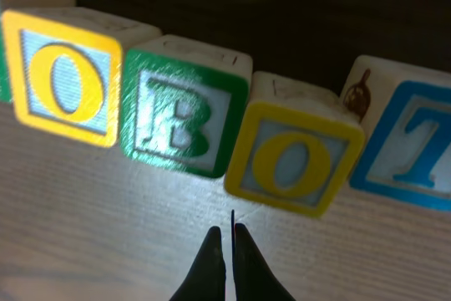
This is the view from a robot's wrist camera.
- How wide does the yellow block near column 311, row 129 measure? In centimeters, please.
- ~2.9 centimeters
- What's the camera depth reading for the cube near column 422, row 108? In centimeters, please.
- ~5.9 centimeters
